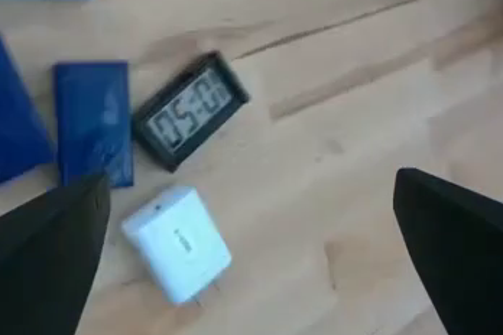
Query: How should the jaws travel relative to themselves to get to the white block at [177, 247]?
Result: Left: 2.7 centimeters, down: 8.3 centimeters, forward: 8.6 centimeters
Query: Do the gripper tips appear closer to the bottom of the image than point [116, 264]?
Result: No
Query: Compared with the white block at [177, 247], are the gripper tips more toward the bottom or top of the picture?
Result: Top
